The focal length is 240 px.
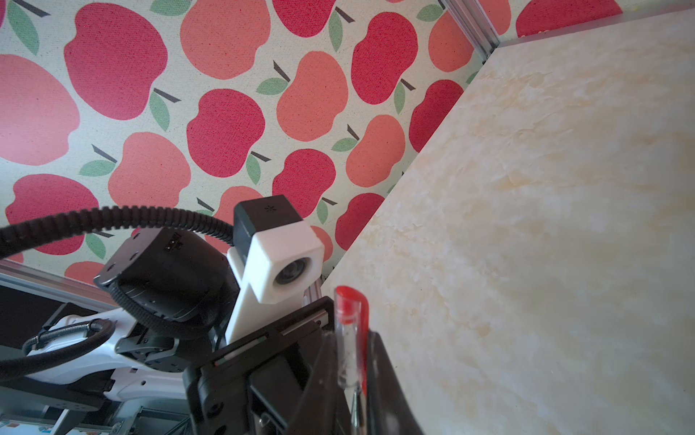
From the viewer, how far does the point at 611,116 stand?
11.99 inches

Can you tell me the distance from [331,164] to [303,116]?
4.99 inches

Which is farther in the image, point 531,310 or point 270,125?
point 270,125

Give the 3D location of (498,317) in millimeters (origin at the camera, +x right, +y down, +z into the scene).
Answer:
(181, 127, 299)

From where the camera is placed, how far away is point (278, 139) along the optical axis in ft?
1.87

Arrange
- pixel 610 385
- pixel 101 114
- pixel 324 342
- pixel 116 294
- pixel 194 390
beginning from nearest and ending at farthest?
pixel 324 342, pixel 194 390, pixel 116 294, pixel 610 385, pixel 101 114

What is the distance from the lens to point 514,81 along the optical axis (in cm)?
46.5

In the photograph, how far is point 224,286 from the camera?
198 mm

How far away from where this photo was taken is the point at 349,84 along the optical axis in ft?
1.86

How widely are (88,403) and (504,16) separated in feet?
3.05

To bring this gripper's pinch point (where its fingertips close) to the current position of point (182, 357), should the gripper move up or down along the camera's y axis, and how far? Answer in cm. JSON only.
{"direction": "down", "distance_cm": 7.2}

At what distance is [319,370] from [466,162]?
0.47 metres

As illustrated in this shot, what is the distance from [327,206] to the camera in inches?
26.21

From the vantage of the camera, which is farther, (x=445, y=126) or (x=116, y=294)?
(x=445, y=126)

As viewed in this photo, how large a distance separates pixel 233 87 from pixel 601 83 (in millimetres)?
621

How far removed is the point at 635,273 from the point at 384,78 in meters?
0.53

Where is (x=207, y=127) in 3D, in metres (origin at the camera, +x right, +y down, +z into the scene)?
(-0.310, -0.161, 0.524)

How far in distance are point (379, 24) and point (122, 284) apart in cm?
61.1

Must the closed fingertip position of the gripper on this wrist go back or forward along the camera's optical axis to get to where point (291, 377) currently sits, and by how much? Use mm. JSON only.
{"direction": "forward", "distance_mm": 39}

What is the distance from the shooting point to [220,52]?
483mm

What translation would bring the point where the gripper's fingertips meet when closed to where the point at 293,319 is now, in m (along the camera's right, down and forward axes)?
(-0.039, 0.024, 0.076)

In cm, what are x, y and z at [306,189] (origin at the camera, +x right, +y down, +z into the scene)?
(-11.5, -4.2, 63.4)

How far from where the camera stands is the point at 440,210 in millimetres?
458

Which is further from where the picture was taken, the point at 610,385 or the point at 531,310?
the point at 531,310

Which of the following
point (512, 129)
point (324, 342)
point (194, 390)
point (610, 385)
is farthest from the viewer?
point (512, 129)

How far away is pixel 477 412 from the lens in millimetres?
271

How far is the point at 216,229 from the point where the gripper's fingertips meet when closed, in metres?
0.10
